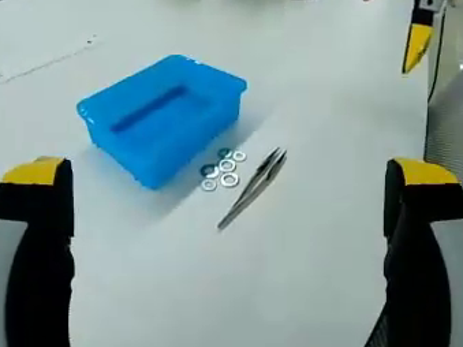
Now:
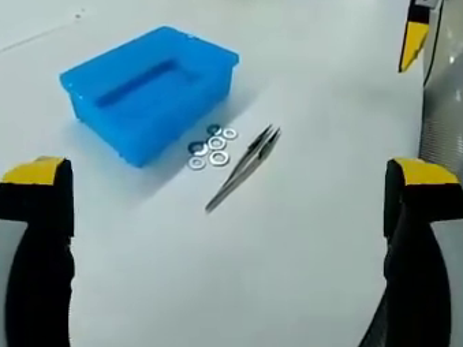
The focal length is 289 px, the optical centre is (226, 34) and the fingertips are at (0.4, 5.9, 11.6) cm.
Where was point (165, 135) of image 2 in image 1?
[178, 159]
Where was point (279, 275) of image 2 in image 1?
[285, 286]
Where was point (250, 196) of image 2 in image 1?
[259, 215]
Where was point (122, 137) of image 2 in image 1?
[137, 161]
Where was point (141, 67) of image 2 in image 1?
[153, 94]
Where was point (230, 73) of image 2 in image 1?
[238, 98]
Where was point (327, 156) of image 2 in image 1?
[332, 174]
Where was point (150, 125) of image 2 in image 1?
[163, 149]
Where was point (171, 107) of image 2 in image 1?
[182, 131]
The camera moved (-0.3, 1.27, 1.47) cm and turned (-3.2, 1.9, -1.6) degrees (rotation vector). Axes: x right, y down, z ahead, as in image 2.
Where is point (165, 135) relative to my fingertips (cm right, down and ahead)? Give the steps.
Same point in image 1: (178, 159)
Lens distortion: too large to triangulate
Depth ≈ 25.3 cm
Right of the camera ≈ -5.6 cm
Down from the camera ≈ 9.5 cm
Offset = (right, down, depth) - fingertips = (-5.6, 9.5, 25.3) - (0.4, 5.9, 11.6) = (-6.0, 3.6, 13.7) cm
Would closing now pinch that exact spot? no
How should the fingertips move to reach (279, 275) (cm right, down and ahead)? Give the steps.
Same point in image 1: (285, 286)
Lens distortion: too large to triangulate
Depth ≈ 15.2 cm
Right of the camera ≈ 3.8 cm
Down from the camera ≈ 17.4 cm
Offset = (right, down, depth) - fingertips = (3.8, 17.4, 15.2) - (0.4, 5.9, 11.6) = (3.4, 11.5, 3.6) cm
Would closing now pinch that exact spot? no
